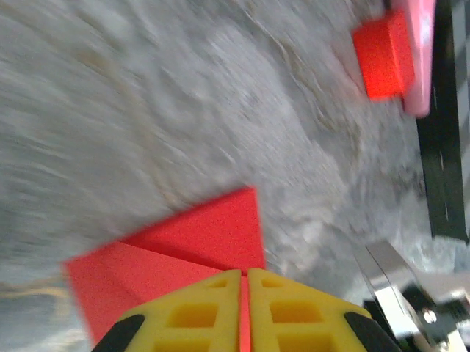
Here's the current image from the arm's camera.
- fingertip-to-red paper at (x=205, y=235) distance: 0.06m
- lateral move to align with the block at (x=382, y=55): Right by 0.11m
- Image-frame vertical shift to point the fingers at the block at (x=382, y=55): Up
